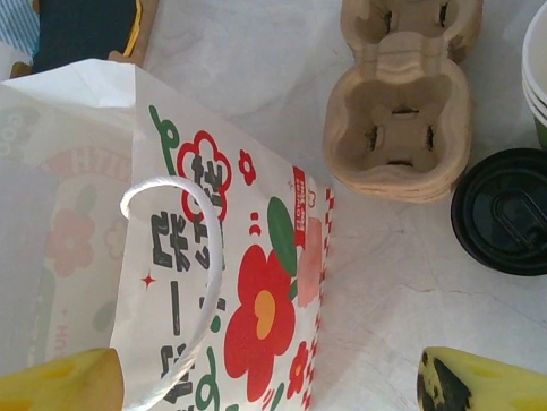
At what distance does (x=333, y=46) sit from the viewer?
0.466 m

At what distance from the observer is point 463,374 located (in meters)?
0.077

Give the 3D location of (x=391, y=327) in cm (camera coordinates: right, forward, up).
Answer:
(10.1, 38.3, -10.4)

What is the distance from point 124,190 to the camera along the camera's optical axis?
34.7cm

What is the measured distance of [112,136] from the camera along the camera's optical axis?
12.66 inches

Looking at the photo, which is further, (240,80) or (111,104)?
(240,80)

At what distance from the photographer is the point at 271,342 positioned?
0.305 m

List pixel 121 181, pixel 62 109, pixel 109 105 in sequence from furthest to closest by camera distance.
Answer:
1. pixel 121 181
2. pixel 62 109
3. pixel 109 105

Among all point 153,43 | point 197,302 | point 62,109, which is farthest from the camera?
point 153,43

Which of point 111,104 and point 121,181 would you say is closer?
point 111,104

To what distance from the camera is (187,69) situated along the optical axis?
1.833 feet

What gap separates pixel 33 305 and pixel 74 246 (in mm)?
48

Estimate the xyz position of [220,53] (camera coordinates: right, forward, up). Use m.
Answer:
(-0.065, 0.538, 0.185)

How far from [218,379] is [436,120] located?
253 mm

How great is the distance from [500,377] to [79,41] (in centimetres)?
68.3

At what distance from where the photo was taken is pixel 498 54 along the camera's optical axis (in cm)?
38.6

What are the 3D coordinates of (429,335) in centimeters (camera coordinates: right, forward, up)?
(12.8, 36.7, -10.7)

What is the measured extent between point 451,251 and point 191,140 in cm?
25.1

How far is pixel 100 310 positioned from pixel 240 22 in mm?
373

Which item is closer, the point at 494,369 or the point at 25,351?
the point at 494,369

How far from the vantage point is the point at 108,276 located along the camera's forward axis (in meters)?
0.339

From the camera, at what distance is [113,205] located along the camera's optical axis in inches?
13.42

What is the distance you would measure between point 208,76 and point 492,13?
309 mm
